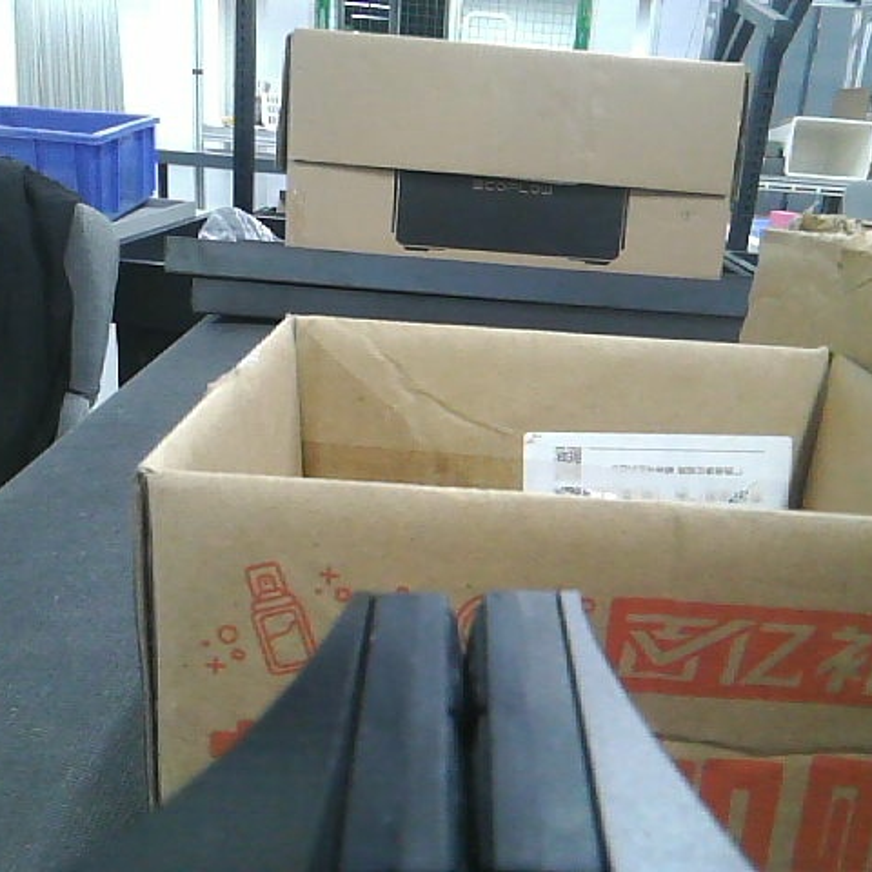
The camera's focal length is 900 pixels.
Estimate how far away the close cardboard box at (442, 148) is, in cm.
93.8
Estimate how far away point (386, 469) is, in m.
0.351
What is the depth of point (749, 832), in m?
0.222
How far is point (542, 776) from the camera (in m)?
0.071
